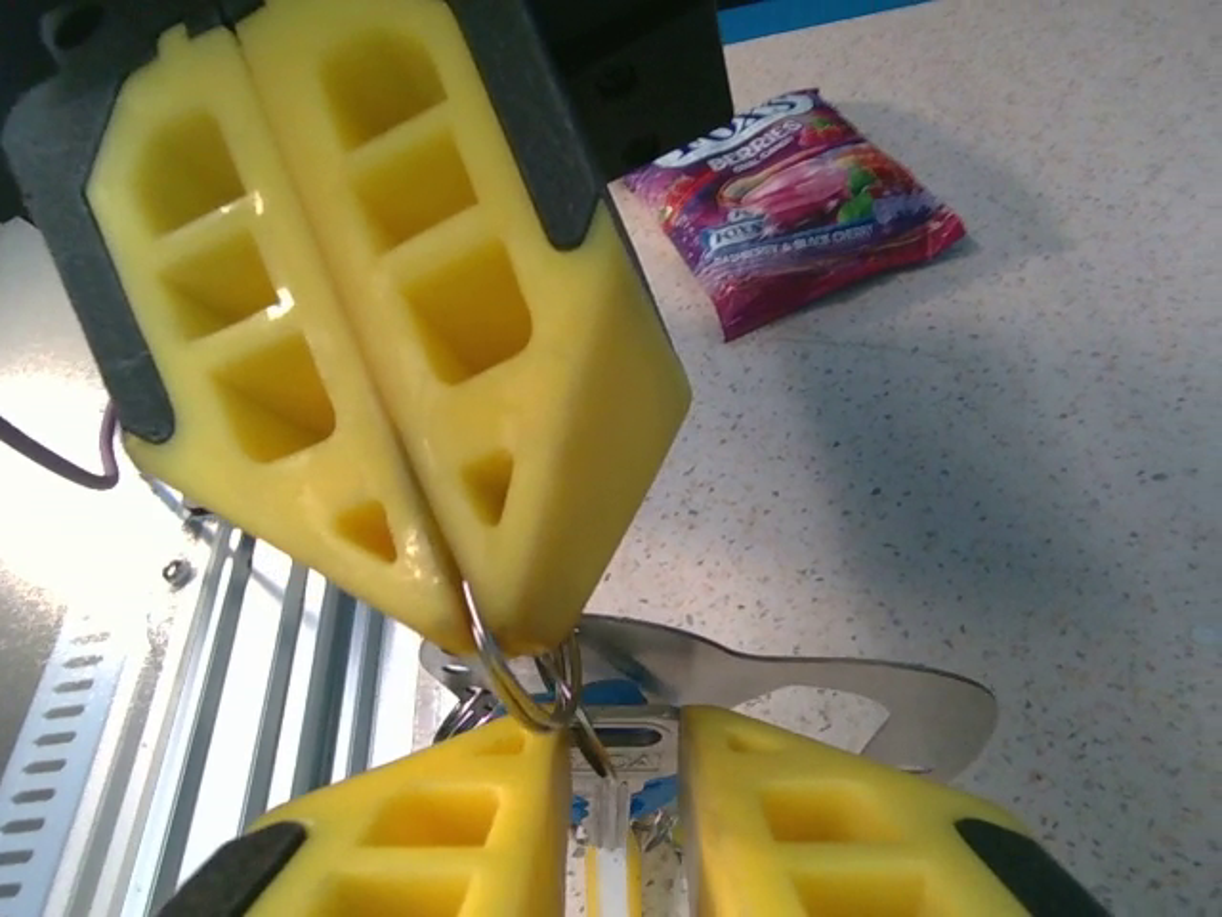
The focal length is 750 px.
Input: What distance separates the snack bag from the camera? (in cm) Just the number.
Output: 36.7
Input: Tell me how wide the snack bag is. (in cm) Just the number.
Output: 11.4
